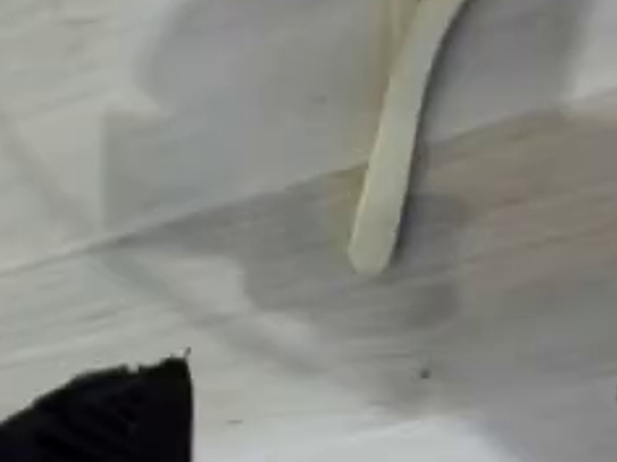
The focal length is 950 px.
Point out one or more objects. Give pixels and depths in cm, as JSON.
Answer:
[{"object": "spoon-ended utensil", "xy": [414, 69], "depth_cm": 27.9}]

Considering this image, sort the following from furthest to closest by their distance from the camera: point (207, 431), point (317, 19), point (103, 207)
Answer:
point (207, 431) → point (103, 207) → point (317, 19)

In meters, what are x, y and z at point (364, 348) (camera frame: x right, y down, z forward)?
(0.018, 0.039, 0.316)

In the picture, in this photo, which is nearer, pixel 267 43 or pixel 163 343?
pixel 267 43

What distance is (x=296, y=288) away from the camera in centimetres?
30.9

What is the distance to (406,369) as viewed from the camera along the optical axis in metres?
0.32

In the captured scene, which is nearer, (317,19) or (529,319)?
(317,19)

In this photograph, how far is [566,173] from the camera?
0.29 m

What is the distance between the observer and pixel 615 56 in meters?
0.28

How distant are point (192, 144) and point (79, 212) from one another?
0.145ft

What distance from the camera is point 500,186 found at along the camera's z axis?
0.29 metres

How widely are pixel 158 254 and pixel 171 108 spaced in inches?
1.91

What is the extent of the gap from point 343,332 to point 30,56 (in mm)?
132

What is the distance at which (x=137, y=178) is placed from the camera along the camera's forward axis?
298 millimetres

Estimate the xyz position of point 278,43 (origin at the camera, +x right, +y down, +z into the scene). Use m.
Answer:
(-0.009, -0.054, 0.281)

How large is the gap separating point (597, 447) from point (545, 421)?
2.0 centimetres

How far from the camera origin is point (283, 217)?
11.83 inches

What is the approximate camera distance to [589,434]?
32.2 centimetres
